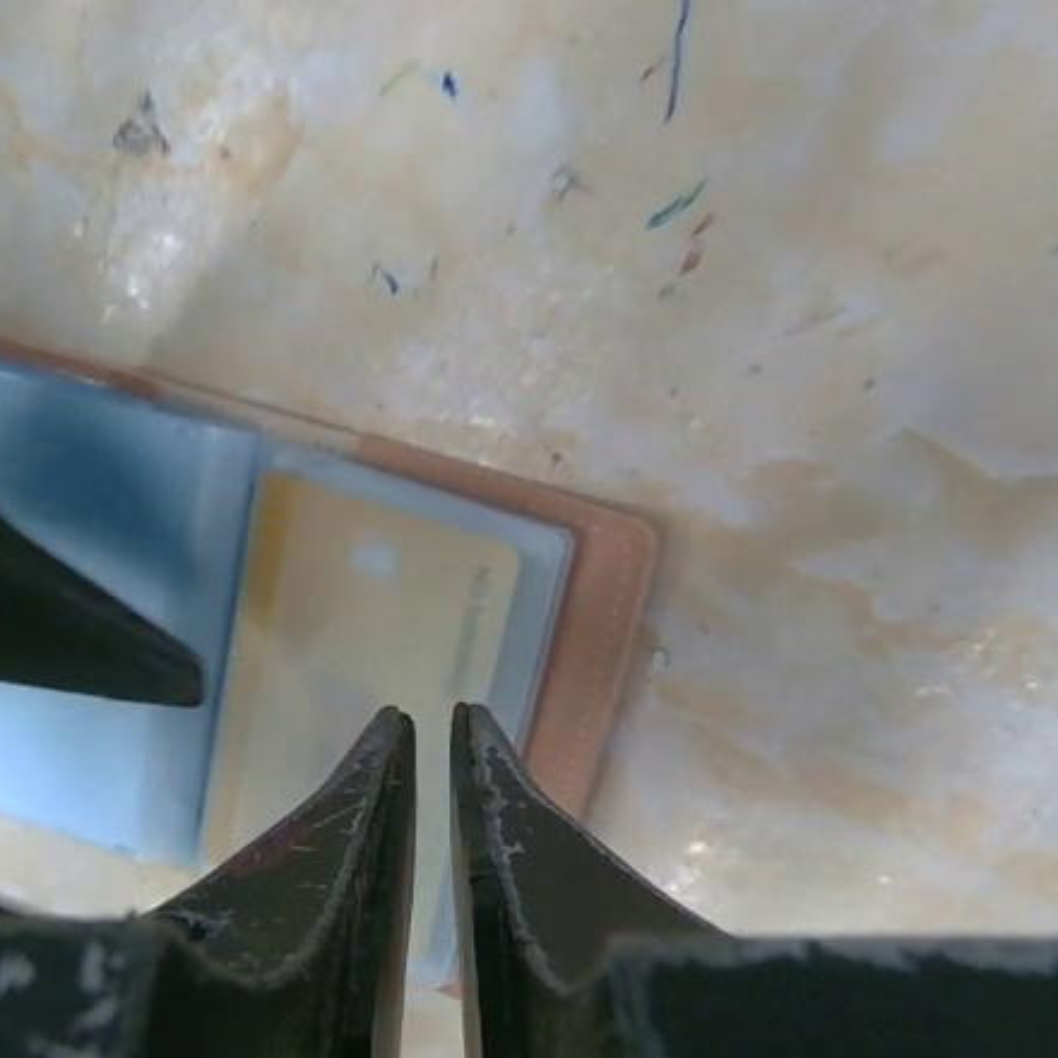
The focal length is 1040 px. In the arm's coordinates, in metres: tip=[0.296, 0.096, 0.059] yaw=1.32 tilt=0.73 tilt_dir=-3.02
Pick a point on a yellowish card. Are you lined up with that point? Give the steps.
Yellowish card: pixel (378, 590)
Spot straight below the gripper: (514, 646)
Offset right in the picture ≈ -0.027 m
Offset up in the picture ≈ 0.009 m
Picture right, in the arm's axes = (cos(yaw), sin(yaw)) = (cos(1.32), sin(1.32)) = (0.248, 0.969)
Picture up, in the arm's axes = (-sin(yaw), cos(yaw)) = (-0.969, 0.248)
Move = offset right * picture right + offset up * picture up = -0.027 * (0.248, 0.969) + 0.009 * (-0.969, 0.248) = (-0.015, -0.024) m
New position = tip + move = (0.296, 0.096) + (-0.015, -0.024) = (0.281, 0.072) m
Distance to move = sqrt((-0.015)^2 + (-0.024)^2) = 0.028 m
Lined up (within 0.02 m)? 0.028 >= 0.02, so no
